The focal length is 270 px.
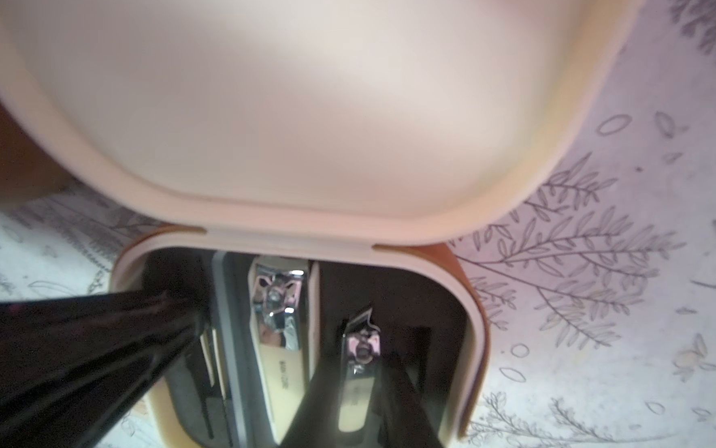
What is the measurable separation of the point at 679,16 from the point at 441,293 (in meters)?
0.080

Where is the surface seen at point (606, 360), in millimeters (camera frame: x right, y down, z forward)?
(88, 45, 98)

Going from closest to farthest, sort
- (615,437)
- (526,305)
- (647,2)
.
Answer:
1. (647,2)
2. (526,305)
3. (615,437)

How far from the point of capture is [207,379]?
0.320 feet

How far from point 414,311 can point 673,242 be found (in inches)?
3.08

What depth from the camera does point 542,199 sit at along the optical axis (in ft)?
0.255

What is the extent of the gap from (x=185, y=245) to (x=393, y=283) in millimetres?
55

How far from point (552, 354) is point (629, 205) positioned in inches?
2.11

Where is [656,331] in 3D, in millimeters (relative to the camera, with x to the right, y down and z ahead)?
(100, 33, 92)

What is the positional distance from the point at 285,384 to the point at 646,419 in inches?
5.46

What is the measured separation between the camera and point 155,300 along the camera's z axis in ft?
0.243

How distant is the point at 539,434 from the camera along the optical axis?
0.380ft

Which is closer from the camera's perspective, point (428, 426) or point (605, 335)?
point (428, 426)

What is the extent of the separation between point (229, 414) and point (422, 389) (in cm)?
7.2

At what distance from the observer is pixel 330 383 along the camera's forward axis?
0.080 meters

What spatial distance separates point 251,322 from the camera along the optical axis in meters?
0.083

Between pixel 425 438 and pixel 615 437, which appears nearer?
pixel 425 438

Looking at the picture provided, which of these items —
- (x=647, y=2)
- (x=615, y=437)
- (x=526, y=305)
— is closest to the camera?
(x=647, y=2)

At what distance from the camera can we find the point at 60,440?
63 mm

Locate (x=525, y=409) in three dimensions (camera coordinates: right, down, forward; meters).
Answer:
(0.067, 0.069, 0.111)

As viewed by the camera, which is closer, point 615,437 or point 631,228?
point 631,228

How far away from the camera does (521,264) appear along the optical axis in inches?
3.39

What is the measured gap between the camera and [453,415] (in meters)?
0.086
